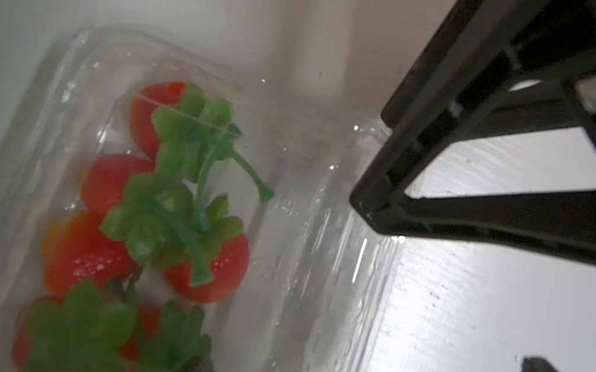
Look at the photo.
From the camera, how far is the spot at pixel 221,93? 0.147 m
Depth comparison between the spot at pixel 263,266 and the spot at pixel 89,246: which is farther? the spot at pixel 263,266
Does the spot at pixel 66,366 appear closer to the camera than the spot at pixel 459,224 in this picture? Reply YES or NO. NO
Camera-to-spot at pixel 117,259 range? 0.125 m
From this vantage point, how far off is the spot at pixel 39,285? 0.140 m
